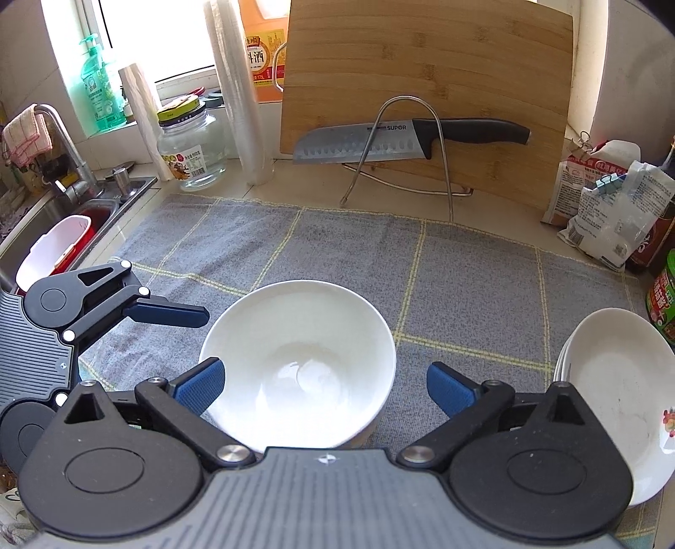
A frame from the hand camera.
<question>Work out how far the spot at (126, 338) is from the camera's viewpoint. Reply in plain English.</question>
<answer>That's 29.3 cm.</answer>
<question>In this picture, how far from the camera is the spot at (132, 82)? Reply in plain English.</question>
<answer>I'd estimate 37.2 cm.</answer>
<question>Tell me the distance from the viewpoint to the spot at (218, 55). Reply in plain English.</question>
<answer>Close to 30.5 cm.</answer>
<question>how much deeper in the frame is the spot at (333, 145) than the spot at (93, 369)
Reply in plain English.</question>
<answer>9.2 cm more distance.</answer>
